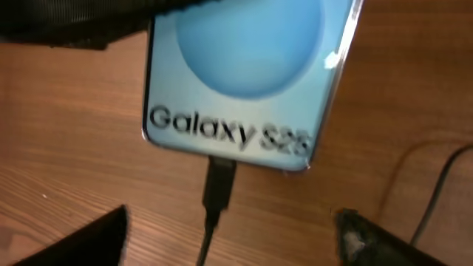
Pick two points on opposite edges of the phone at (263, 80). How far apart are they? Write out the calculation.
Physical size ~ 6.5 cm
Edge pixels: (146, 72), (335, 86)
Size in the image = sqrt((335 - 146)**2 + (86 - 72)**2) = 190 px
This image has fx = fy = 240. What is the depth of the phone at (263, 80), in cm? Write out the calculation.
Depth = focal length * physical size / size in the image = 240 * 6.5 / 190 = 8.2 cm
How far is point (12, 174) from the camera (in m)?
0.43
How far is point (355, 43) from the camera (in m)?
0.26
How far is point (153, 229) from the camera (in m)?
0.33
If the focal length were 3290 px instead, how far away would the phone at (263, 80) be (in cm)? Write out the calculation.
Depth = focal length * physical size / size in the image = 3290 * 6.5 / 190 = 112.6 cm
